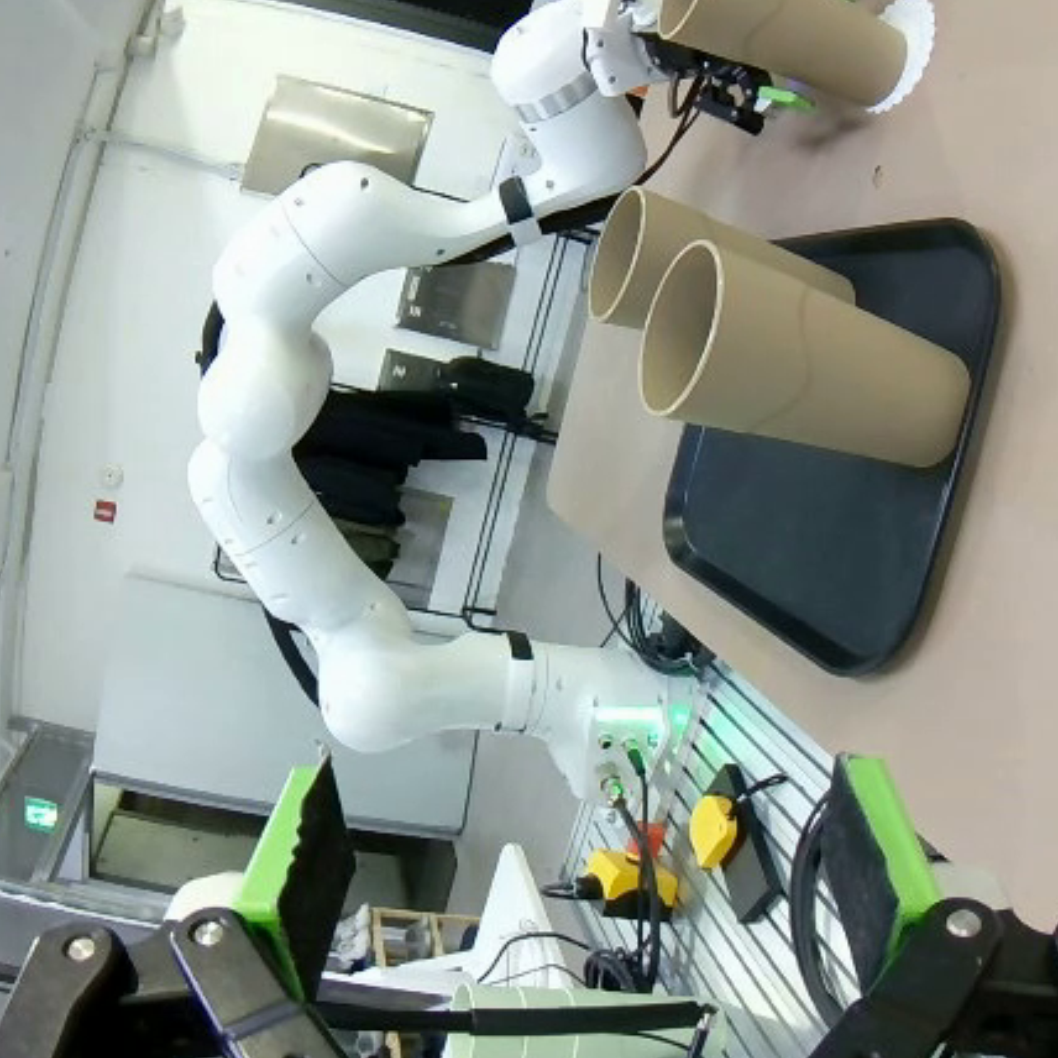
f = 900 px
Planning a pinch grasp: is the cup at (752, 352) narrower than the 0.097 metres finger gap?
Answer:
Yep.
